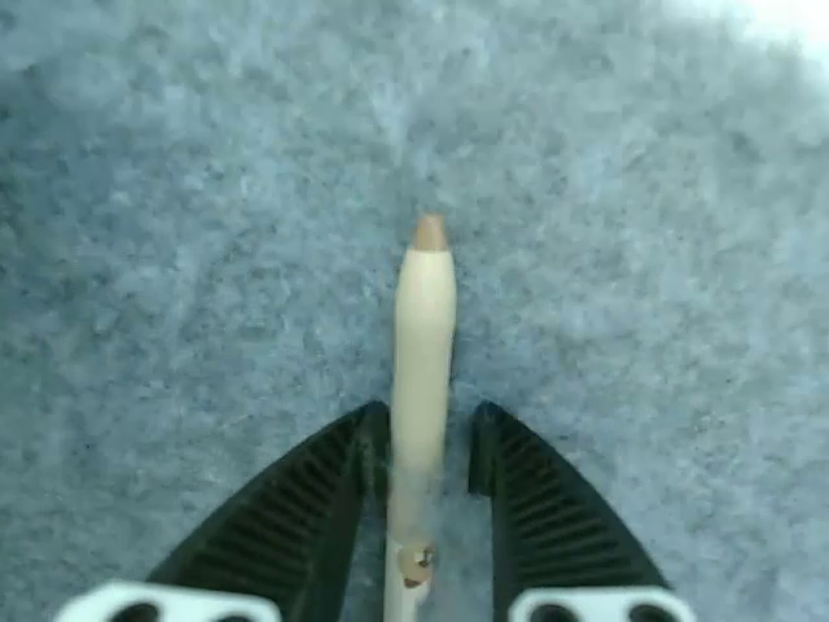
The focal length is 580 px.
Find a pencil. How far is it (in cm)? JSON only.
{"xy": [426, 325], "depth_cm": 9.9}
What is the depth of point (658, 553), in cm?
13.4
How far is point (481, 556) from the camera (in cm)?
13.5
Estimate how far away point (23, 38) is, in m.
0.094
